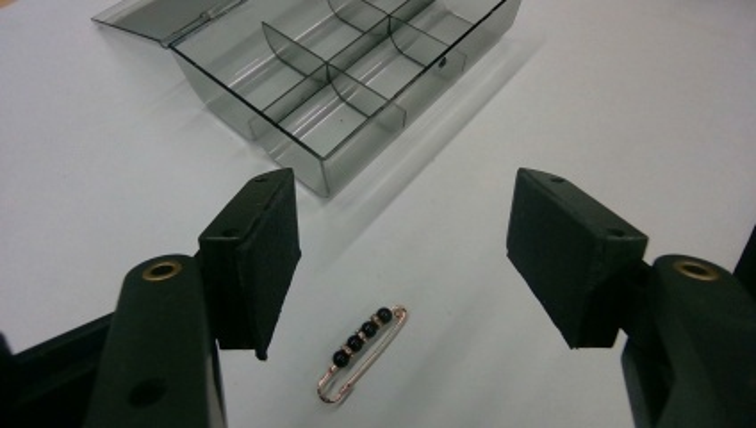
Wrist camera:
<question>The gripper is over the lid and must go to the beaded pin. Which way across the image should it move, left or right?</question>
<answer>right</answer>
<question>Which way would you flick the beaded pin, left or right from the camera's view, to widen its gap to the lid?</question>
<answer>right</answer>
